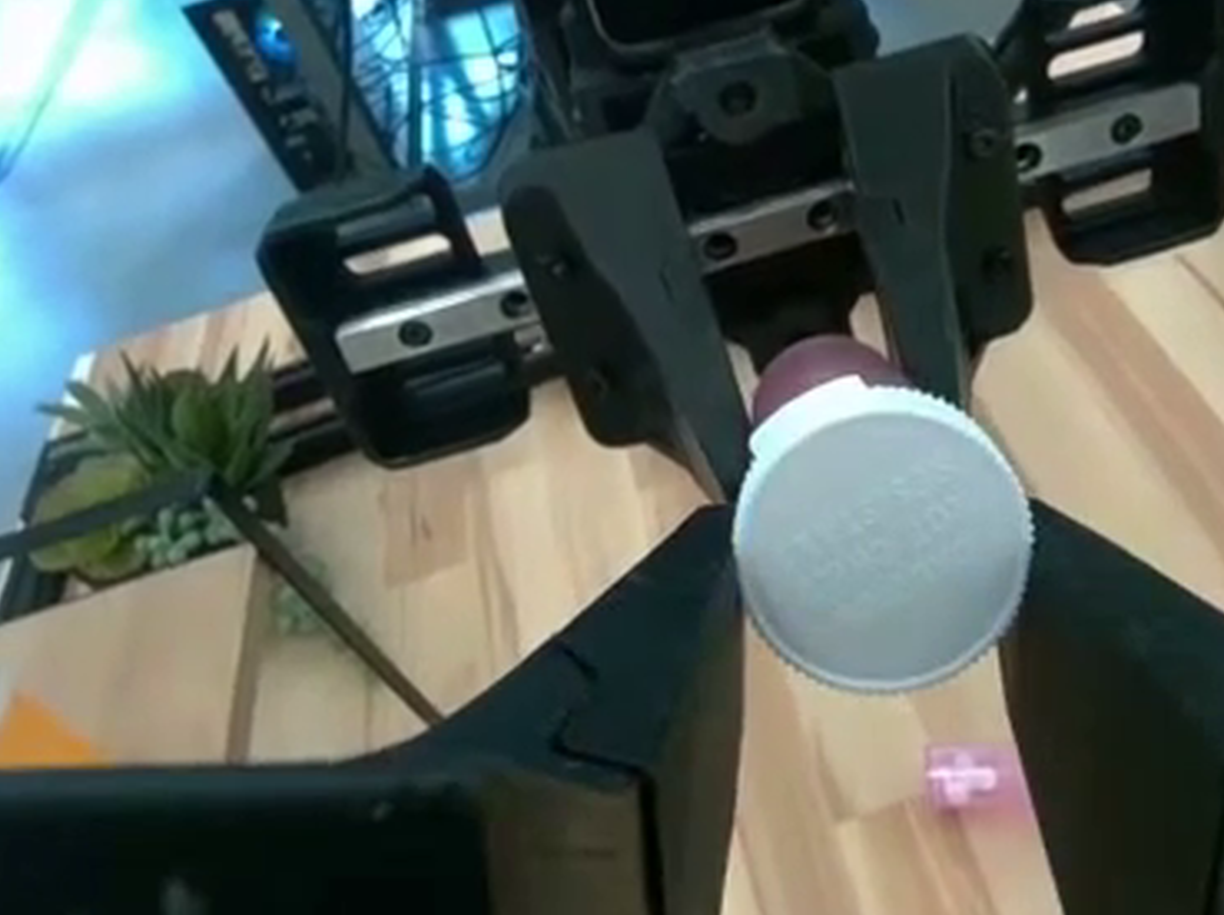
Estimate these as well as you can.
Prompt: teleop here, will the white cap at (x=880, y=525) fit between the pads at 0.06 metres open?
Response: Yes

